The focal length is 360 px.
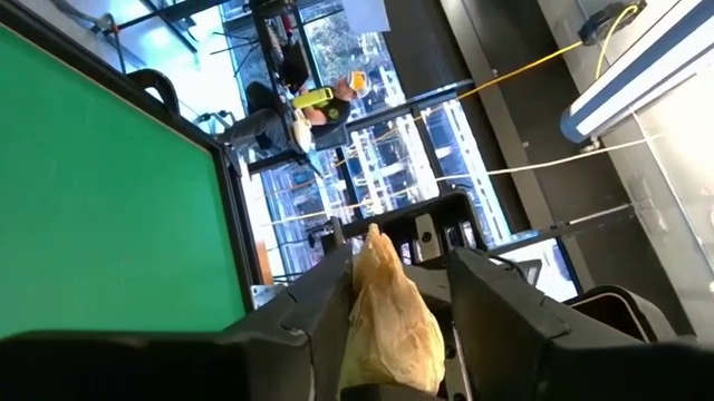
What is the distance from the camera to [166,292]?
1.455 ft

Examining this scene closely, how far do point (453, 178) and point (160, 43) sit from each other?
2320mm

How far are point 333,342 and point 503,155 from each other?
301.4 centimetres

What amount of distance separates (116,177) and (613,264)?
2857mm

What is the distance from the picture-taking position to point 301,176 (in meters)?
3.210

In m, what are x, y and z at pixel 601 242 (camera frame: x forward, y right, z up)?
(2.463, 1.664, -0.263)

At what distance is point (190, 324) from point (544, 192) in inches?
109.53

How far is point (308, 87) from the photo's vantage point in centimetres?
227.2

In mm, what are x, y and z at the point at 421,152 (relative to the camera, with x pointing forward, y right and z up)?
(3101, 523, 447)

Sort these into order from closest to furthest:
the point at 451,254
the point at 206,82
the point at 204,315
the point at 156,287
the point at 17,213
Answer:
the point at 451,254 < the point at 17,213 < the point at 156,287 < the point at 204,315 < the point at 206,82

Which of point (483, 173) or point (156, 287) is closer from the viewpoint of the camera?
point (156, 287)

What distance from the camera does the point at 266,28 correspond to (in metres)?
1.956

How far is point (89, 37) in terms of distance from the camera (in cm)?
166.9

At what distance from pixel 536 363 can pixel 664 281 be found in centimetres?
305.2

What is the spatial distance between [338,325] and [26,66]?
446 millimetres

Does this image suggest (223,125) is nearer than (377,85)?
Yes

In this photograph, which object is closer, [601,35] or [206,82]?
[601,35]

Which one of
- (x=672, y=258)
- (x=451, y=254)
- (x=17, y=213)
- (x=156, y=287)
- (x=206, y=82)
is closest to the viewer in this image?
(x=451, y=254)

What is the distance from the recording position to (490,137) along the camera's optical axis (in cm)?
293.1

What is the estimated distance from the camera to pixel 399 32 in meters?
3.144

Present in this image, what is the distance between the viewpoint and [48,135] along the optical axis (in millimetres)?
347

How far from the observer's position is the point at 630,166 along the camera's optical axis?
2433 millimetres

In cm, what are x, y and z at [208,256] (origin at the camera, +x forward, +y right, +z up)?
(56.5, -23.9, -8.3)
